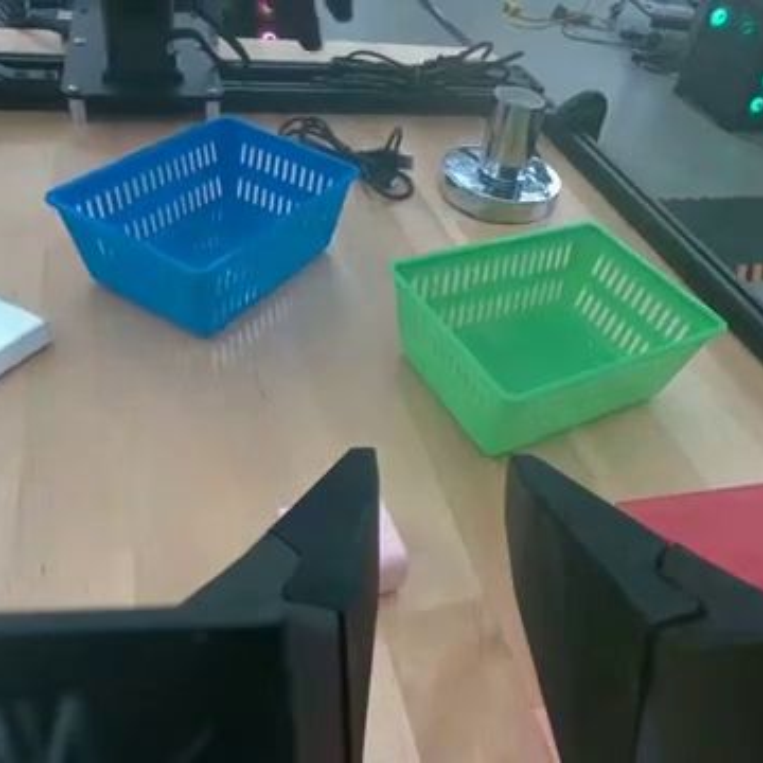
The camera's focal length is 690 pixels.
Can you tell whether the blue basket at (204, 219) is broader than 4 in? yes
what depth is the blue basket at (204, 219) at 471 mm
